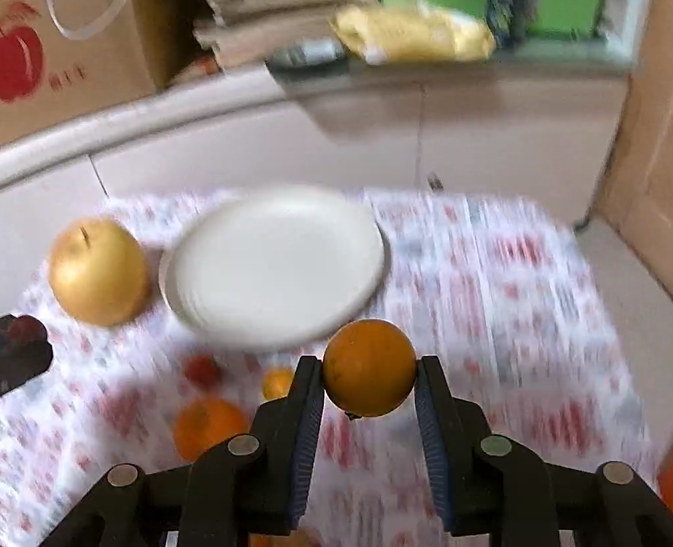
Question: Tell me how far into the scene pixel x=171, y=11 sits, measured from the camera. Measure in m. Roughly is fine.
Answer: around 0.42 metres

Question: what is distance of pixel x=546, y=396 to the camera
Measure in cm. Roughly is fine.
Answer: around 26 centimetres

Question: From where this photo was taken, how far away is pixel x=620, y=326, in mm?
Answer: around 677 millimetres

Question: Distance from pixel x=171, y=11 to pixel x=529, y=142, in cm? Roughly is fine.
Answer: around 57 centimetres

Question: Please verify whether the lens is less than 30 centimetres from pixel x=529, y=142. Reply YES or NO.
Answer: NO

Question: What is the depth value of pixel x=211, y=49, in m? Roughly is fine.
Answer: around 0.47 metres

